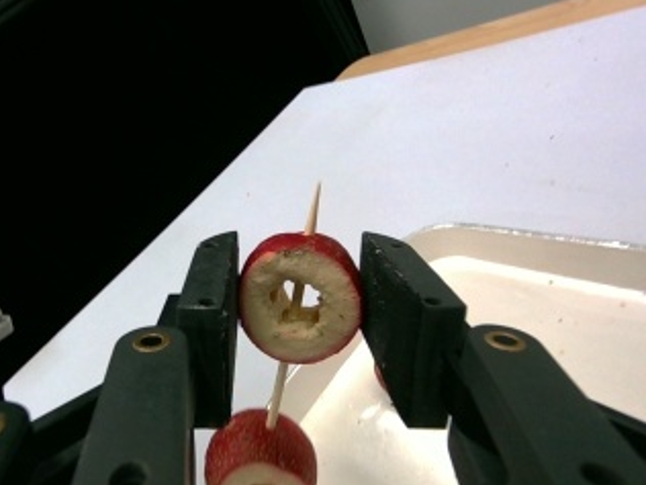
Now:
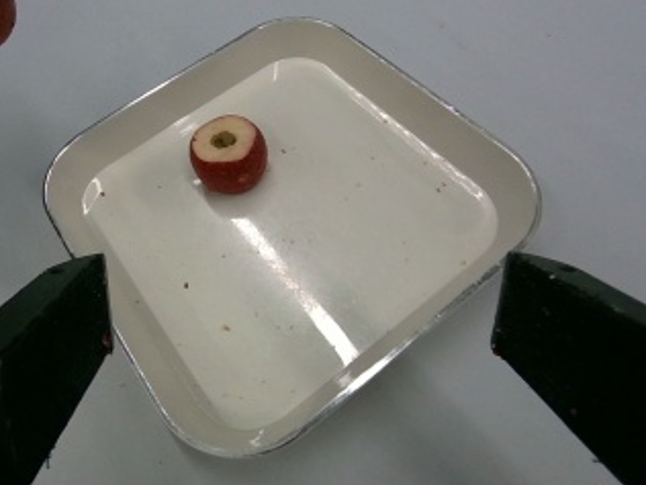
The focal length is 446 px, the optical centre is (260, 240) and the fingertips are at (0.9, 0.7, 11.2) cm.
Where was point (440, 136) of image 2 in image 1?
[623, 272]
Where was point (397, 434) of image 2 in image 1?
out of view
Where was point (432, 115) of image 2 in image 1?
[598, 258]
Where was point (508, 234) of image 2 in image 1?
out of view
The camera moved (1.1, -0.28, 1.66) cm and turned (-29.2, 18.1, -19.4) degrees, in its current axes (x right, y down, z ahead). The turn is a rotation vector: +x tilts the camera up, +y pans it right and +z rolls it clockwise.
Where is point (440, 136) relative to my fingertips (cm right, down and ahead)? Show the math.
Match in image 1: (623, 272)
Lens distortion: small
With the camera's turn undone = (623, 272) rotated by (29.2, -18.1, 19.4) degrees = (449, 136)
Parallax in x = 449 - 440 = 9 px, too small to triangulate
Estimated depth ≈ 17.8 cm
Right of the camera = (x - centre x) · depth / focal length = (440 - 260) · 17.8 / 446 = 7.2 cm
Down from the camera = (y - centre y) · depth / focal length = (136 - 240) · 17.8 / 446 = -4.2 cm
From the fingertips = (right, down, depth) - fingertips = (7.2, -4.2, 17.8) - (0.9, 0.7, 11.2) = (6.3, -4.9, 6.6) cm
Between the fingers? no
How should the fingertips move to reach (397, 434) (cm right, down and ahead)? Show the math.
Match in image 1: out of view, so can't triangulate
Estimated depth ≈ 14.0 cm
Right of the camera = (x - centre x) · depth / focal length = (397 - 260) · 14.0 / 446 = 4.3 cm
Down from the camera = (y - centre y) · depth / focal length = (434 - 240) · 14.0 / 446 = 6.1 cm
From the fingertips = (right, down, depth) - fingertips = (4.3, 6.1, 14.0) - (0.9, 0.7, 11.2) = (3.4, 5.4, 2.8) cm
Between the fingers? no
